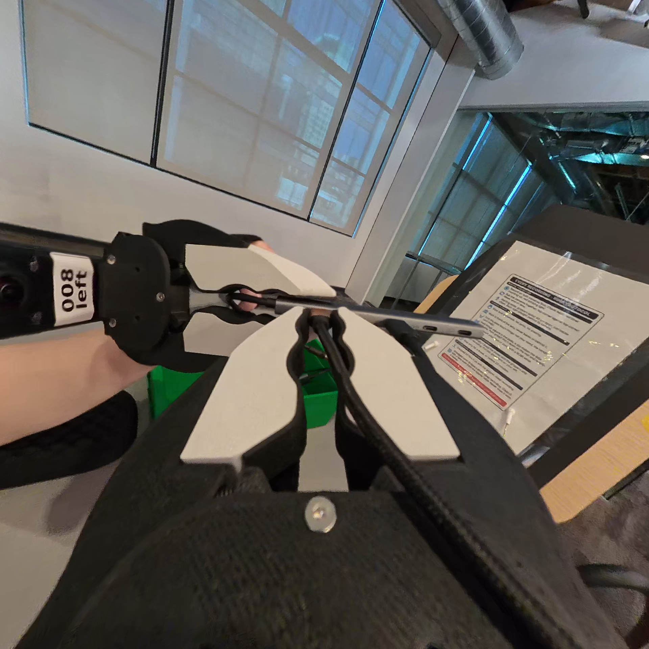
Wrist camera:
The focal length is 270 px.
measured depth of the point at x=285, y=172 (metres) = 2.81
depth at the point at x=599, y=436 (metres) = 0.32
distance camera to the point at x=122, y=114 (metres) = 2.02
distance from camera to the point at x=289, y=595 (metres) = 0.04
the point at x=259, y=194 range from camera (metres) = 2.79
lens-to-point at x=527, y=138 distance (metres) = 3.87
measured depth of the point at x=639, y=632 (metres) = 1.16
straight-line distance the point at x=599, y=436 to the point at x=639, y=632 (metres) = 1.77
